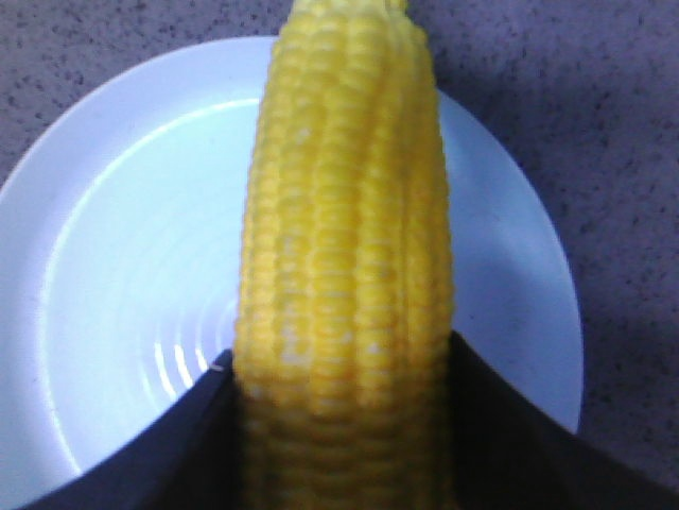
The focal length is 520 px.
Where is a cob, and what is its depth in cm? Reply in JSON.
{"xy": [346, 266], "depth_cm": 9.1}
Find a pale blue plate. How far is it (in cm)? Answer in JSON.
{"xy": [118, 243], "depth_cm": 17.8}
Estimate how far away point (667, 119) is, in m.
0.16
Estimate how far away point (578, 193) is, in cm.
16.3
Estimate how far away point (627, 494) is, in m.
0.06
